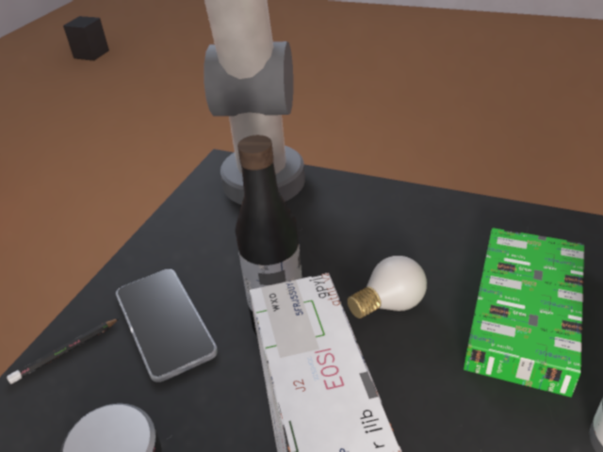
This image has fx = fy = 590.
[INFO] shallower of the phone at pixel (x=165, y=325) and point (x=457, y=110): The phone at pixel (x=165, y=325).
[INFO] Euclidean distance the bottle at pixel (x=264, y=222) to the box at pixel (x=529, y=312): 28.0 centimetres.
[INFO] the box at pixel (x=529, y=312) observed depth: 59.4 centimetres.
[INFO] spatial distance the pencil at pixel (x=59, y=351) to the phone at pixel (x=165, y=325): 11.7 centimetres.
[INFO] depth at the bottle at pixel (x=264, y=222): 53.3 centimetres.
[INFO] the pencil at pixel (x=59, y=351) distance from viewpoint: 62.8 centimetres.
